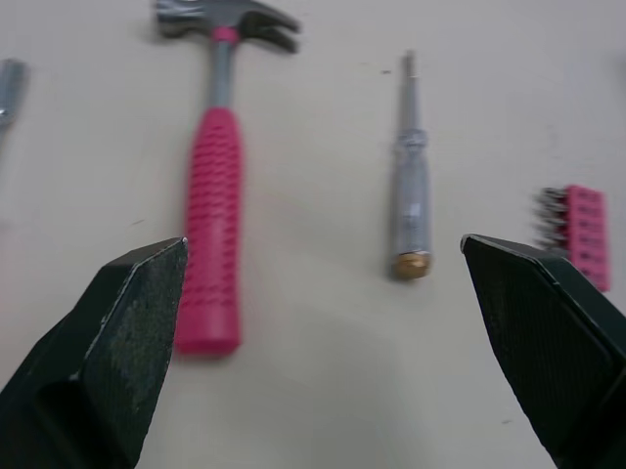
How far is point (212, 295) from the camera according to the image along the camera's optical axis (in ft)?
0.45

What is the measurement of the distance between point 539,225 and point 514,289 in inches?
4.54

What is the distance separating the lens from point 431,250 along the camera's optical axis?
0.16 metres

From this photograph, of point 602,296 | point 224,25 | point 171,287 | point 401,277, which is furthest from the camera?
point 224,25

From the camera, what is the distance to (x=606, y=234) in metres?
0.17

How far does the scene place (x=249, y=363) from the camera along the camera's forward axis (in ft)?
0.45

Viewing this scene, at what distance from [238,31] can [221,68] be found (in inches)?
1.15

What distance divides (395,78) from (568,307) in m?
0.17

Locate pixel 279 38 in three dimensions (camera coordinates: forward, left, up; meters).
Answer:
(0.211, 0.019, 0.109)

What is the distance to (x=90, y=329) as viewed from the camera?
0.190 feet

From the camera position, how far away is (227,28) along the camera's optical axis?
0.21 m

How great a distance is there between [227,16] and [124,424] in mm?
209

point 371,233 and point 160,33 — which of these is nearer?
point 371,233

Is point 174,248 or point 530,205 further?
point 530,205

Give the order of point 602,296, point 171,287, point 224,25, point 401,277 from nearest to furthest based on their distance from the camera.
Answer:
1. point 602,296
2. point 171,287
3. point 401,277
4. point 224,25

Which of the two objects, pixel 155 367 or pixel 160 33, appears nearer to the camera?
pixel 155 367

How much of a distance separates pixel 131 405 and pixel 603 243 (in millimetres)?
185

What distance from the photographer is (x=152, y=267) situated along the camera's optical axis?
76mm

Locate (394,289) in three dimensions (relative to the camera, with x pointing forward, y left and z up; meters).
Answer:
(0.151, -0.032, -0.022)

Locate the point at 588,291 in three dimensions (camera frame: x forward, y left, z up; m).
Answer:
(0.064, -0.046, -0.010)

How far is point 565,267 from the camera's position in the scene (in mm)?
69

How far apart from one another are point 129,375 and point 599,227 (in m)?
0.19

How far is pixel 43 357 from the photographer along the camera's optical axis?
55mm
